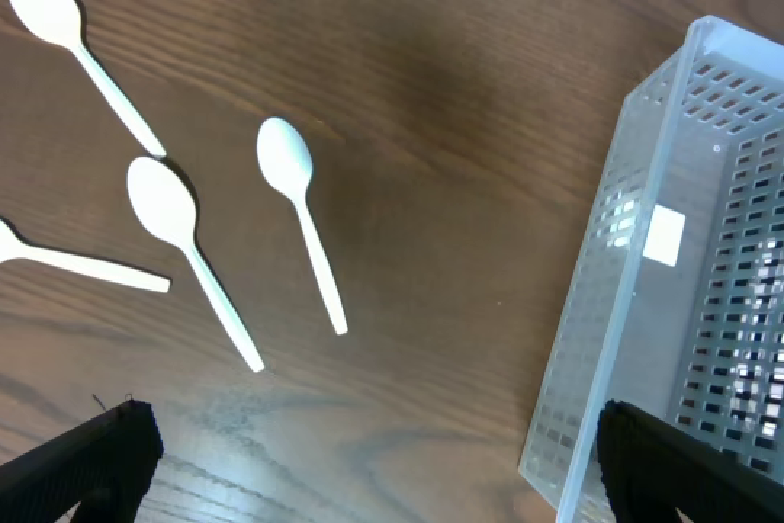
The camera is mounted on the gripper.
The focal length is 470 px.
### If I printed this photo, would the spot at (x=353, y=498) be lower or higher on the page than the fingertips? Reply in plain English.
In the photo, the spot at (x=353, y=498) appears lower than the fingertips.

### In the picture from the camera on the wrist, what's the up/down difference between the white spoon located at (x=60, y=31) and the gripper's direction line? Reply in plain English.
In the end effector's frame, the white spoon located at (x=60, y=31)'s up/down displacement from the approach line is 3 in up.

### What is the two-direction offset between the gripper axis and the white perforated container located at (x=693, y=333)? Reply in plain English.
To line the gripper up with the white perforated container located at (x=693, y=333) in its own frame, it should move 10 in right and 5 in down.

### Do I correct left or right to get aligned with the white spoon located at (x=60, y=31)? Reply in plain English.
To grasp the white spoon located at (x=60, y=31), the jaws have to slide left.

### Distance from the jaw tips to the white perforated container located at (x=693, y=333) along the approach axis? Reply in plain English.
Along the tool axis, the white perforated container located at (x=693, y=333) sits beyond the tool tip by 9 in.

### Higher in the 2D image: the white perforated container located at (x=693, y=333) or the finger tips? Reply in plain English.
In the 2D image, the white perforated container located at (x=693, y=333) appears higher than the finger tips.

